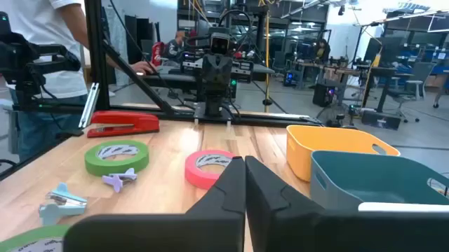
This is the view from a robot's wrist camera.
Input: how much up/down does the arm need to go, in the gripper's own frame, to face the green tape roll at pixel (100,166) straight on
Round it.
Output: Down by 16 centimetres
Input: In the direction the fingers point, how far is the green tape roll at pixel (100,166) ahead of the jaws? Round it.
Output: 27 centimetres
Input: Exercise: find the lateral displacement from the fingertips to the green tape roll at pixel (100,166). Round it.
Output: Left by 23 centimetres
